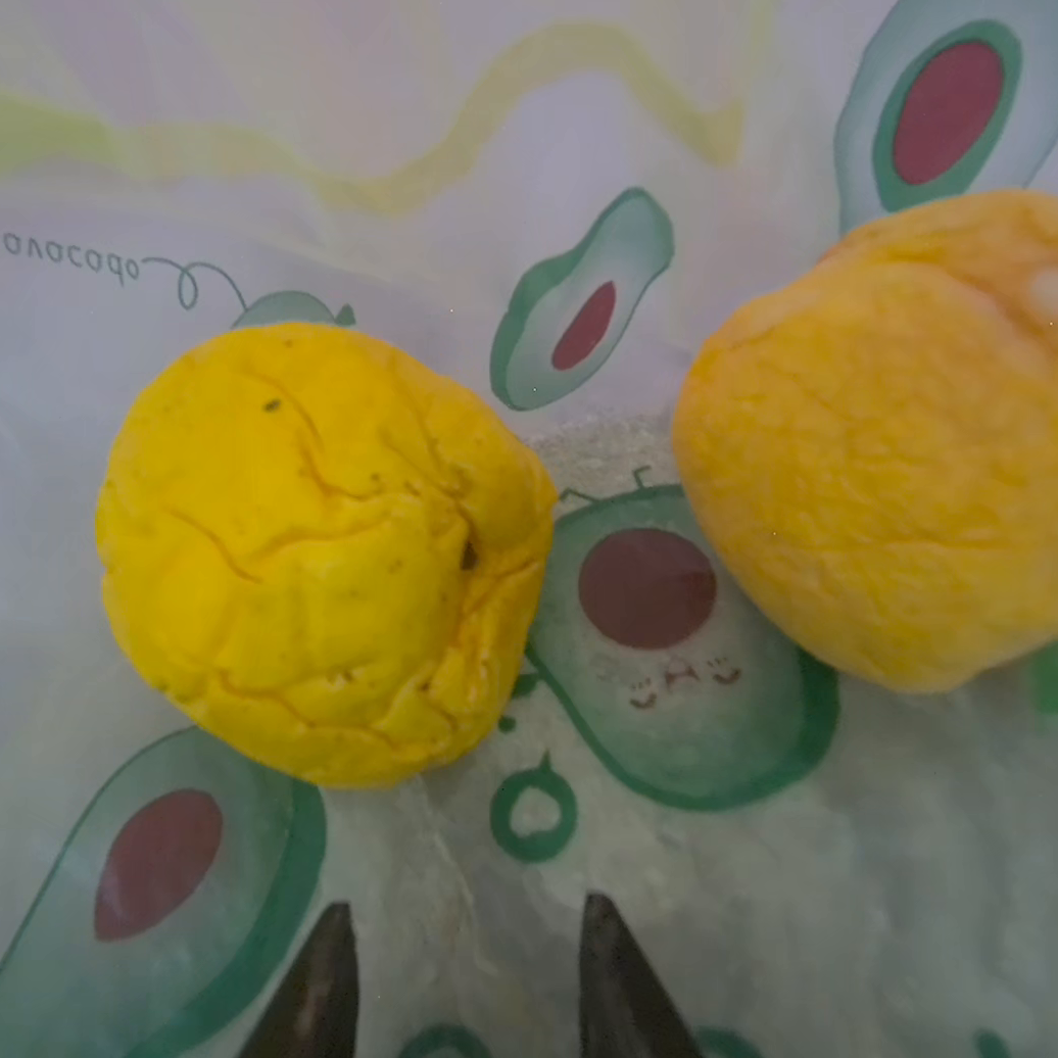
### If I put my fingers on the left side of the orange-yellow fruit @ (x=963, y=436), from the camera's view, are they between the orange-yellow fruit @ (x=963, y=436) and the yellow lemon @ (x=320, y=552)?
Yes

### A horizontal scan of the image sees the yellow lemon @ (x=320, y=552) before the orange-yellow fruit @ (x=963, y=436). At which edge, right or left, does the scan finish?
Right

